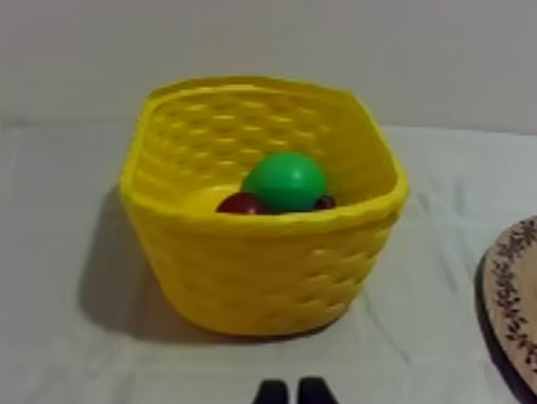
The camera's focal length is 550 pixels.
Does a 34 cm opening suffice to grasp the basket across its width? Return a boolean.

True

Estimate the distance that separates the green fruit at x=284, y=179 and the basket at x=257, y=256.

Approximately 14.2 cm

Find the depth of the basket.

Approximately 31.2 cm

